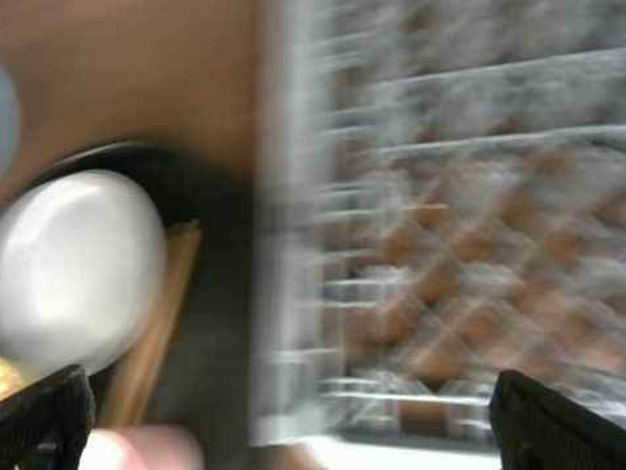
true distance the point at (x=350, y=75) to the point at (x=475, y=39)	97 mm
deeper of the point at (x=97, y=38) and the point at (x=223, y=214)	the point at (x=97, y=38)
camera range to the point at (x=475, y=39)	327 mm
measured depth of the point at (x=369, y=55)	346 mm
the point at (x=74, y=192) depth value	392 mm
